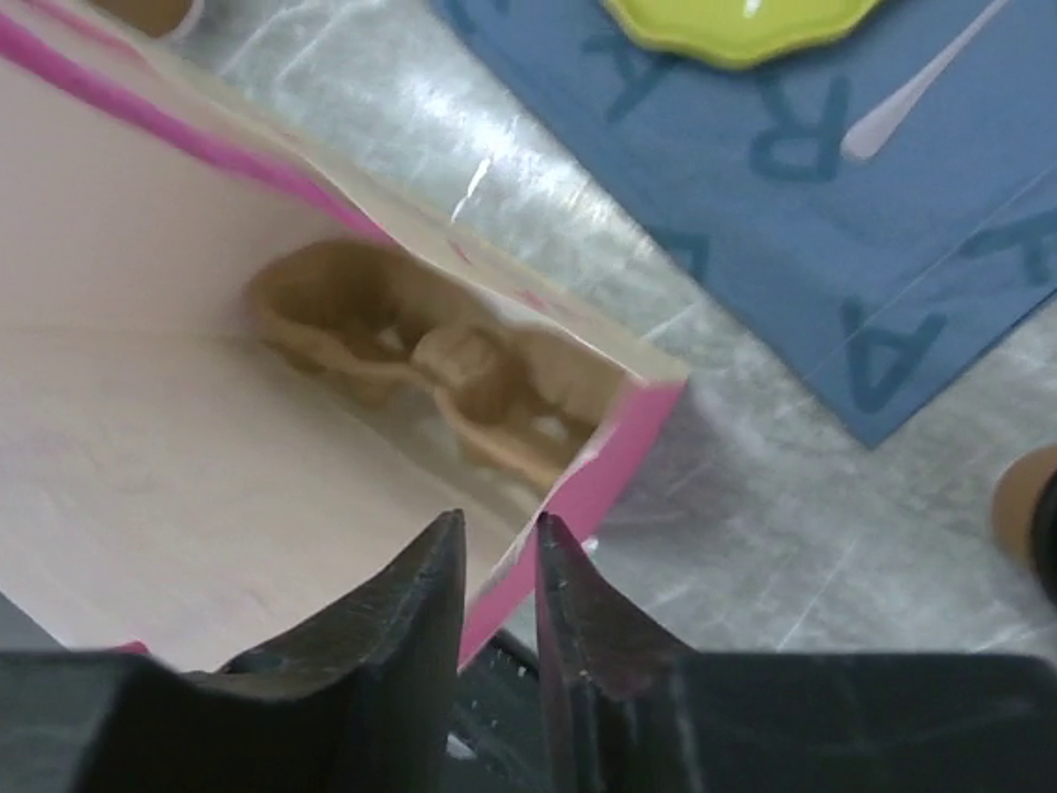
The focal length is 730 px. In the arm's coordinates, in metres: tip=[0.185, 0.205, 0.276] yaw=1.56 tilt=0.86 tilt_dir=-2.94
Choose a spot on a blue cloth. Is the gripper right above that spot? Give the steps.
Blue cloth: pixel (883, 270)
Spot straight below the gripper: (634, 454)
Gap right in the image ~ 0.126 m
Gap up in the image ~ 0.094 m
Image right, in the arm's axes = (cos(yaw), sin(yaw)) = (cos(1.56), sin(1.56)) = (0.011, 1.000)
Image up, in the arm's axes = (-sin(yaw), cos(yaw)) = (-1.000, 0.011)
Move = gap right * image right + gap up * image up = 0.126 * (0.011, 1.000) + 0.094 * (-1.000, 0.011) = (-0.093, 0.127) m
New position = tip + move = (0.185, 0.205) + (-0.093, 0.127) = (0.092, 0.332) m
Distance to move = sqrt((-0.093)**2 + 0.127**2) = 0.157 m
Lined up (within 0.02 m)? 0.157 >= 0.02, so no
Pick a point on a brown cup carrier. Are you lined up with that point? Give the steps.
Brown cup carrier: pixel (353, 311)
Spot straight below the gripper: (634, 454)
Gap right in the image ~ -0.140 m
Gap up in the image ~ 0.076 m
Image right, in the arm's axes = (cos(yaw), sin(yaw)) = (cos(1.56), sin(1.56)) = (0.011, 1.000)
Image up, in the arm's axes = (-sin(yaw), cos(yaw)) = (-1.000, 0.011)
Move = gap right * image right + gap up * image up = -0.140 * (0.011, 1.000) + 0.076 * (-1.000, 0.011) = (-0.078, -0.139) m
New position = tip + move = (0.185, 0.205) + (-0.078, -0.139) = (0.107, 0.066) m
Distance to move = sqrt((-0.078)**2 + (-0.139)**2) = 0.159 m
Lined up (within 0.02 m)? 0.159 >= 0.02, so no
